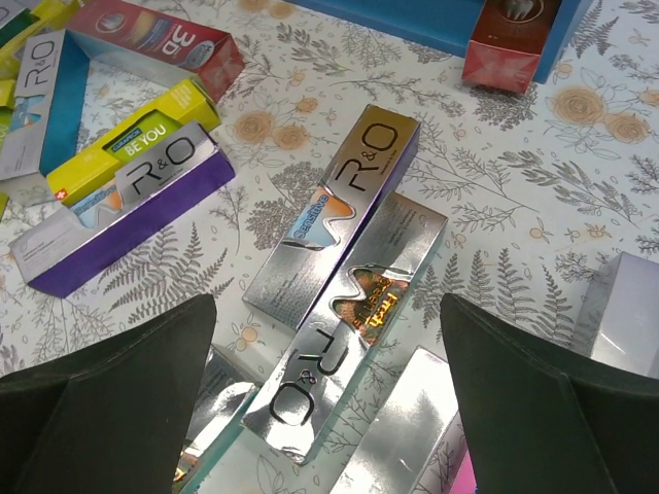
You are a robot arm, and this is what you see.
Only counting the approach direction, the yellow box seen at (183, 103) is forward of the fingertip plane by 25.9 cm.
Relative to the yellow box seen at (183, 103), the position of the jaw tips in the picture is lower.
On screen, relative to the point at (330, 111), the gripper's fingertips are lower.
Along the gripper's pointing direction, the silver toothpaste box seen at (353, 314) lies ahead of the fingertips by 5.6 cm.
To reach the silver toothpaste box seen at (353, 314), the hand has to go right.
